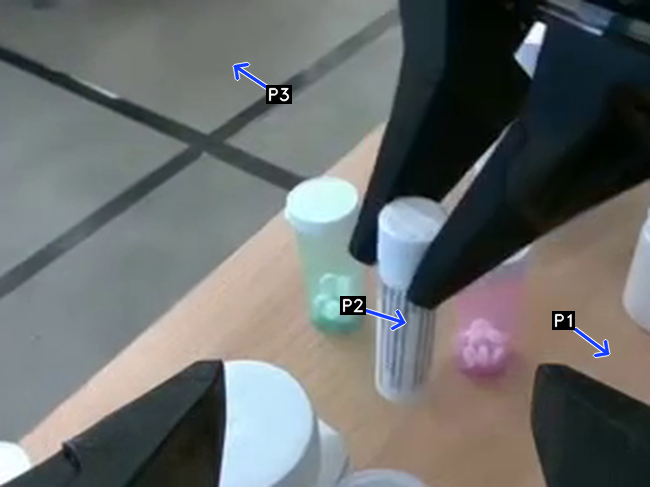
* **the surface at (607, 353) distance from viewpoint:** 27 cm
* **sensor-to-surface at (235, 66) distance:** 253 cm
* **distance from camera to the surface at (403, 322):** 21 cm
